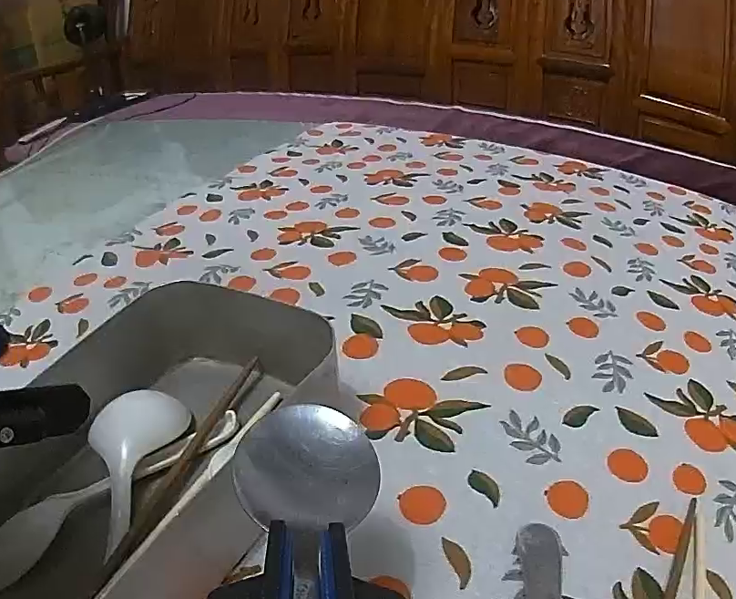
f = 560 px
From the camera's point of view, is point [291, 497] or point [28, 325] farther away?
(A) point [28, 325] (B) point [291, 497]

(A) point [28, 325]

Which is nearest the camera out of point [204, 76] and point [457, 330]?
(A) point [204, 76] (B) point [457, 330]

(B) point [457, 330]

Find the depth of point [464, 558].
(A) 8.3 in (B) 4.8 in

(A) 8.3 in

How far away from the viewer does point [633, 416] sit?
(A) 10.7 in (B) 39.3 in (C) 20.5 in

(A) 10.7 in

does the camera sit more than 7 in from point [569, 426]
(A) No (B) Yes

(B) Yes

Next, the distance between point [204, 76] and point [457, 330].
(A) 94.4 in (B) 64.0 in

(B) 64.0 in

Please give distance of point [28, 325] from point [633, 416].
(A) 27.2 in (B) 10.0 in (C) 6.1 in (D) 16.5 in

(D) 16.5 in

